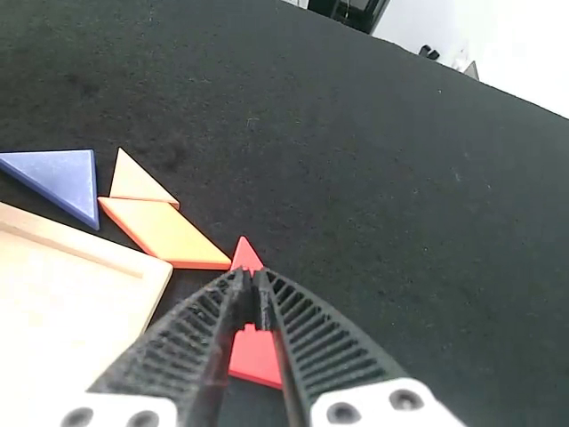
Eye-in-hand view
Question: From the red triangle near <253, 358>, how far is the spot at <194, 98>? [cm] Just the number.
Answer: 16.9

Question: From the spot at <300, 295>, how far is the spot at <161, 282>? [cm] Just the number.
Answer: 9.6

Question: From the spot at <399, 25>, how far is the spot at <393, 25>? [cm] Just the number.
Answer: 1.2

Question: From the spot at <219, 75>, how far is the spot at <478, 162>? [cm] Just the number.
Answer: 20.6

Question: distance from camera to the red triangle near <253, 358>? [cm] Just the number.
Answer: 18.2

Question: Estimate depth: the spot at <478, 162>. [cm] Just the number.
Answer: 31.1

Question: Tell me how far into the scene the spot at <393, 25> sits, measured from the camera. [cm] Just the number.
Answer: 78.8

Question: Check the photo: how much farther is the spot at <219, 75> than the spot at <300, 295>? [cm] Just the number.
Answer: 17.2

